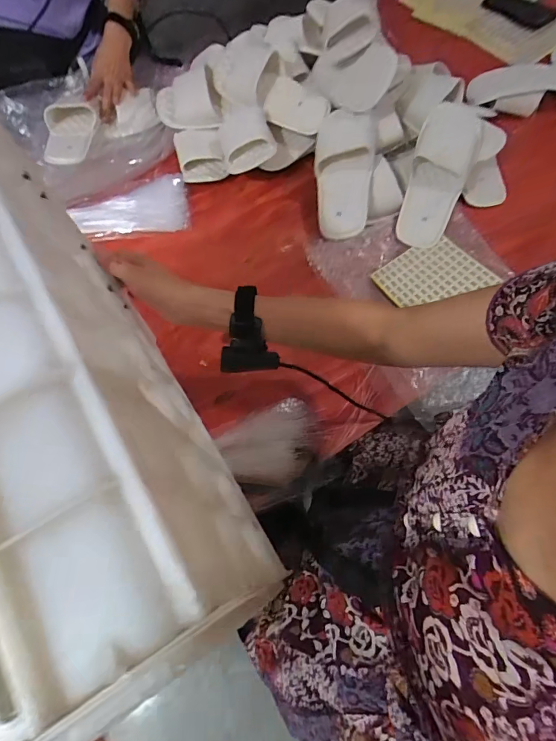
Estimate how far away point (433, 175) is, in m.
0.712
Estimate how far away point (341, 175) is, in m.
0.704
